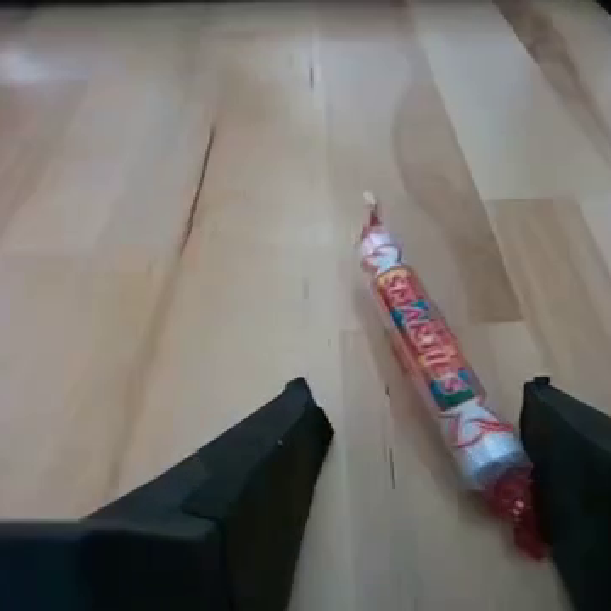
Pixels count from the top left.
end effector centering move for the thin candy stick: 0.003m right and 0.009m up.
the thin candy stick depth value: 0.106m.
